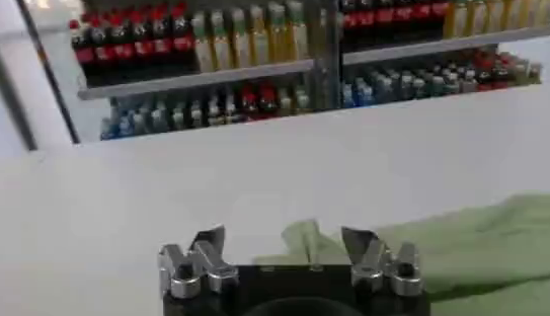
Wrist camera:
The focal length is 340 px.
(1) Point to the shirt. If something is missing from the image, reply "unknown".
Solution: (x=468, y=251)
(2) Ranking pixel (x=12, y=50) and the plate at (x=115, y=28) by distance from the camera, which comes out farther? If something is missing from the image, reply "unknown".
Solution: unknown
